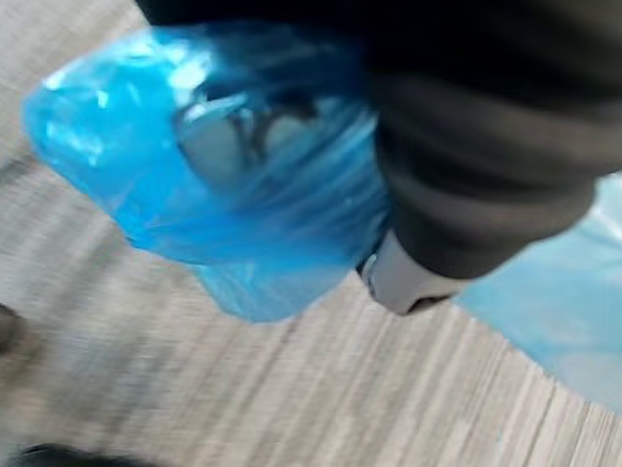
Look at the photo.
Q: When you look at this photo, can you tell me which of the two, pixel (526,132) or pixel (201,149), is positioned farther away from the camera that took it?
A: In terms of distance to the camera, between pixel (526,132) and pixel (201,149) the larger belongs to pixel (201,149).
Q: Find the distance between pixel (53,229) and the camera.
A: The distance from the camera to pixel (53,229) comes out to 52.2 cm.
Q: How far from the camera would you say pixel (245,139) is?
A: Pixel (245,139) is at a depth of 7.7 cm.
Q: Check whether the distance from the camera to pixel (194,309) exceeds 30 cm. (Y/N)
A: Y
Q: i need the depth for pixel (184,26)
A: The z-distance from the camera to pixel (184,26) is 7.3 cm.
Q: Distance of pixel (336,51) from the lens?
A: The distance from the camera to pixel (336,51) comes out to 7.0 cm.
